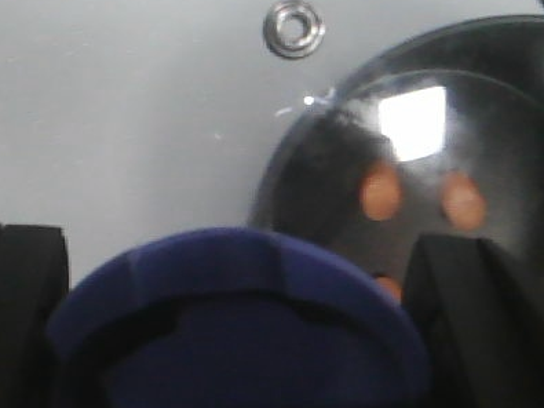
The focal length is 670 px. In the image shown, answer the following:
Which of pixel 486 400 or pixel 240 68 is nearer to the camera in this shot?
pixel 486 400

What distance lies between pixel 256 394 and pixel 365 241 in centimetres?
21.7

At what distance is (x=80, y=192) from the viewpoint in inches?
11.80

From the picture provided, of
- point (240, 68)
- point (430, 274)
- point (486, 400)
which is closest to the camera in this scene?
point (486, 400)

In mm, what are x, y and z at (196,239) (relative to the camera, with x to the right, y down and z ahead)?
(-10, 5, 92)

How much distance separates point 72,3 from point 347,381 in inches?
9.49

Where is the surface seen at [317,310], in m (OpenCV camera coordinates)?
(0.006, 0.014, 0.096)

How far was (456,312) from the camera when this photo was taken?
0.10 m

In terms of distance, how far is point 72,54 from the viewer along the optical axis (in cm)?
29.1

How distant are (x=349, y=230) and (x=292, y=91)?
0.07 m

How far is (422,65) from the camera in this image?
0.922 ft

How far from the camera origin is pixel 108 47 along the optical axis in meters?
0.29

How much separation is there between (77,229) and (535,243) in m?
0.20

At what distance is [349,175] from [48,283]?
21.8 cm

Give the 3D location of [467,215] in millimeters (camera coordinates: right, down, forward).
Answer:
(89, 5, 315)

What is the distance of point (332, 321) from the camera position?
0.316 ft

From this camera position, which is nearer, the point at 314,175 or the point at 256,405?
the point at 256,405

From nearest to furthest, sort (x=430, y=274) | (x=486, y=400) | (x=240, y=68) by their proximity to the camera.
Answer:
(x=486, y=400), (x=430, y=274), (x=240, y=68)

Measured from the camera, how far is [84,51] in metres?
0.29

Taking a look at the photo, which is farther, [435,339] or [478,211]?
[478,211]

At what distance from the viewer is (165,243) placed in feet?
0.30

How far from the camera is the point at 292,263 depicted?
0.09m

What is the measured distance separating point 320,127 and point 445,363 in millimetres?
206
